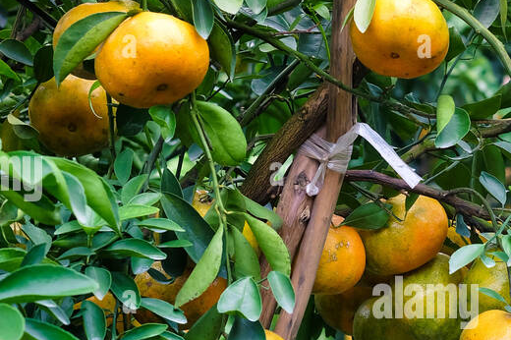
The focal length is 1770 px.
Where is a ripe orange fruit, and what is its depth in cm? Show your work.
Location: (151, 60)
Endpoints: (95, 72), (207, 48)
Span in pixels = √((207 − 95)² + (72 − 48)²) = 115 px
True span ≈ 6.7 cm
Depth = focal length × true span / span in pixels = 1770 × 6.7 / 115 = 103.1 cm
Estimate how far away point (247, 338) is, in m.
1.04
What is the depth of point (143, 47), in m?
1.02
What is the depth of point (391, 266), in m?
1.20
